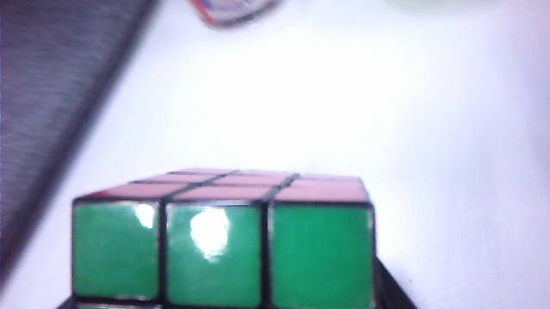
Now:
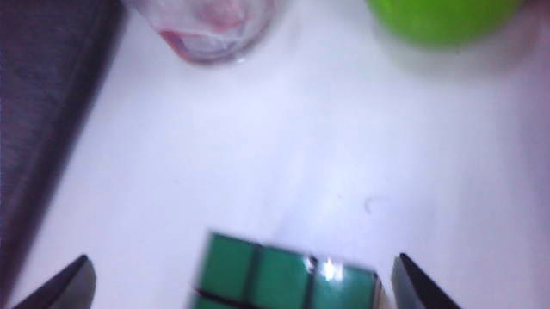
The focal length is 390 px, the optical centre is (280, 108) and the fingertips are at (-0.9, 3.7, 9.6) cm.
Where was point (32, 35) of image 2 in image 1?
[79, 15]
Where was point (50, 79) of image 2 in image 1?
[93, 45]
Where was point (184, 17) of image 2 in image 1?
out of view
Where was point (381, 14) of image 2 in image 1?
out of view
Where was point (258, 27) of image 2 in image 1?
out of view
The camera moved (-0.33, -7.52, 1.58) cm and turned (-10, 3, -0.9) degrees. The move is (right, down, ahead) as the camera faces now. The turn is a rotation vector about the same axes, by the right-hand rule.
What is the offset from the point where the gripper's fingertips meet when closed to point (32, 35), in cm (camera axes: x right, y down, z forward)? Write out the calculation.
Same point in image 1: (79, 15)
Lens distortion: small
With the camera's turn undone = (79, 15) rotated by (10, -3, 0.9) degrees = (41, -69)
Shift in y = -69 - 35 = -104 px
Pixels from centre = -69 - 108 = -177 px
Depth = (focal length * move down - pixels from centre * move ahead) / shift = (390 * (-7.52) - (-177) * 1.58) / (-104) = (-2932.8 - (-279.66)) / (-104) = -2653.14 / (-104) = 25.5 cm
Right of the camera = (x - centre x) * depth / focal length = (32 - 280) * 25.5 / 390 = -16.2 cm
Down from the camera = (y - centre y) * depth / focal length = (35 - 108) * 25.5 / 390 = -4.8 cm
Offset = (right, down, depth) - fingertips = (-16.2, -4.8, 25.5) - (-0.9, 3.7, 9.6) = (-15.3, -8.5, 15.9) cm
Is that point where the fingertips would close? no
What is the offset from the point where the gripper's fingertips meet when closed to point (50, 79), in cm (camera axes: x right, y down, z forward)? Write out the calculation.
Same point in image 1: (93, 45)
Lens distortion: small
With the camera's turn undone = (93, 45) rotated by (10, -3, 0.9) degrees = (59, -34)
Shift in y = -34 - 79 = -113 px
Pixels from centre = -34 - 108 = -142 px
Depth = (focal length * move down - pixels from centre * move ahead) / shift = (390 * (-7.52) - (-142) * 1.58) / (-113) = (-2932.8 - (-224.36)) / (-113) = -2708.44 / (-113) = 24.0 cm
Right of the camera ≈ -14.0 cm
Down from the camera ≈ -1.7 cm
Offset = (right, down, depth) - fingertips = (-14.0, -1.7, 24.0) - (-0.9, 3.7, 9.6) = (-13.1, -5.4, 14.4) cm
Is that point where the fingertips would close? no
